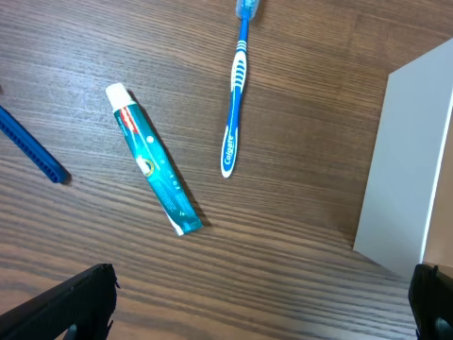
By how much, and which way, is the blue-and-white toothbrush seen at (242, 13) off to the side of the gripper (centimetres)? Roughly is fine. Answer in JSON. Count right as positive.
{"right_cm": -2}
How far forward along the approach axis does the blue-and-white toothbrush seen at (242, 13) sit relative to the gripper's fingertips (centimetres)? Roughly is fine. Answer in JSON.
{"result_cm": 25}
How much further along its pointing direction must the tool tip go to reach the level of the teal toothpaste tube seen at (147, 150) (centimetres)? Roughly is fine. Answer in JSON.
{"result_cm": 17}
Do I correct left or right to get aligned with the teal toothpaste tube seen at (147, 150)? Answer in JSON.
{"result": "left"}
